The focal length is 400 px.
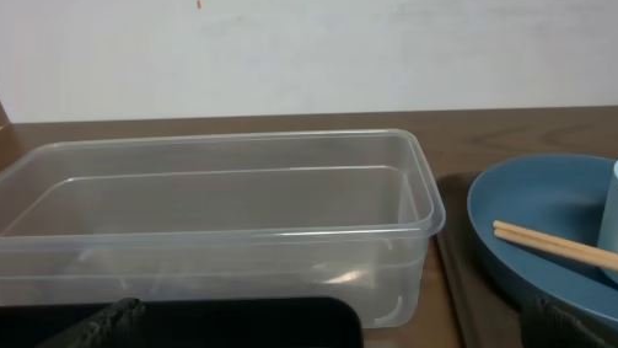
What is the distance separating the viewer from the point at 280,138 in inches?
13.28

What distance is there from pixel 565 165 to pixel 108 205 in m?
0.43

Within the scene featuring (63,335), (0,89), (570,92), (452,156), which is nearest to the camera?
(63,335)

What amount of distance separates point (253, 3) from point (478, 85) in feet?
1.12

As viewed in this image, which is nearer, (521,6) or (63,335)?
(63,335)

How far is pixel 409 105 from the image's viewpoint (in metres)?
0.60

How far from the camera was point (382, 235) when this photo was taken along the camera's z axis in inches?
8.88

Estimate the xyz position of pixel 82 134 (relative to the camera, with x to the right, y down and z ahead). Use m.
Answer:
(-0.340, -0.059, 0.619)

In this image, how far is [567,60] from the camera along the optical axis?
54.4cm

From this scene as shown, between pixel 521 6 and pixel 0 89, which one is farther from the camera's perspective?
pixel 0 89

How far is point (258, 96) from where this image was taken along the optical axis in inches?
24.22

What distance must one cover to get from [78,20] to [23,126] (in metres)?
0.21

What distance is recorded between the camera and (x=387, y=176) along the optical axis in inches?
13.54

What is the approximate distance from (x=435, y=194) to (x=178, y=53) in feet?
1.57

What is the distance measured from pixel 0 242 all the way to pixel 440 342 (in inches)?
11.20

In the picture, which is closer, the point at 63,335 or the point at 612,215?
the point at 63,335

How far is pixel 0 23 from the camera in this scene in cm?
59.7

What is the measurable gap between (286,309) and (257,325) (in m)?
0.03

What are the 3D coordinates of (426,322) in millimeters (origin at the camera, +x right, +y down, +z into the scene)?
(85, 107, 282)

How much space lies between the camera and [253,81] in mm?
604

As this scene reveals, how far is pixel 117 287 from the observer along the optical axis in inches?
10.46

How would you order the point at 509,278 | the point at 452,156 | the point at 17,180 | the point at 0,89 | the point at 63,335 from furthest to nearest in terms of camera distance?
the point at 0,89 → the point at 452,156 → the point at 17,180 → the point at 509,278 → the point at 63,335

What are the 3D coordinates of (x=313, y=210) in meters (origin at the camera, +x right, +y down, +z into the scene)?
(0.005, 0.034, 0.371)
